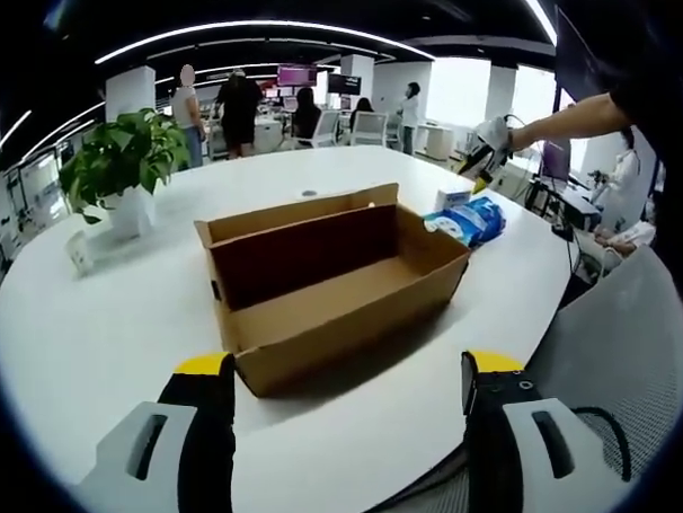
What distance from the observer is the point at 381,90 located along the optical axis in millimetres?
5756

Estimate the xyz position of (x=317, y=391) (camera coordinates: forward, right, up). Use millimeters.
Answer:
(216, -26, -139)

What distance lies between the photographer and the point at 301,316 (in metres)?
0.29

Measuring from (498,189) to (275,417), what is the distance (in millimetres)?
2947

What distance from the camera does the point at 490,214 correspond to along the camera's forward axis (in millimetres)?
465

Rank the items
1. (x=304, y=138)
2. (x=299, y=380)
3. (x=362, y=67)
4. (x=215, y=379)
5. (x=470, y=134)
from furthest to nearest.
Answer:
(x=362, y=67), (x=470, y=134), (x=304, y=138), (x=299, y=380), (x=215, y=379)

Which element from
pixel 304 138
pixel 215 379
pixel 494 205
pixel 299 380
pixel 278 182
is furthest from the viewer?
pixel 304 138

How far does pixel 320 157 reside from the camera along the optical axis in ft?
3.21

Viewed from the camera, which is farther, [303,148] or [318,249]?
[303,148]

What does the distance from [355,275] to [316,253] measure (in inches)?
2.81

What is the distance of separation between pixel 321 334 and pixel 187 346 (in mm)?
190

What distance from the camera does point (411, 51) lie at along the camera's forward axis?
13.417 feet

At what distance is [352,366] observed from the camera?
24.2 centimetres

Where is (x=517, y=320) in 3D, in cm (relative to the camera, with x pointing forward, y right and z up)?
(28.6, 27.1, -10.2)

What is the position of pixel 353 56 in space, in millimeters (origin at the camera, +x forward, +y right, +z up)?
(4860, 262, 5470)

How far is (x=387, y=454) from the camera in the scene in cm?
16.1

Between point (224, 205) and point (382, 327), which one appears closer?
point (382, 327)

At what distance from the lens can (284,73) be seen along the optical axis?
2533mm

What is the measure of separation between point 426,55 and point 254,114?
4786mm

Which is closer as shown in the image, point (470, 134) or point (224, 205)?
point (224, 205)

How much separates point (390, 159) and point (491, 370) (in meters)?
1.07

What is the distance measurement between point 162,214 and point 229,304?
0.45 m

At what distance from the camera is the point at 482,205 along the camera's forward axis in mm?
480
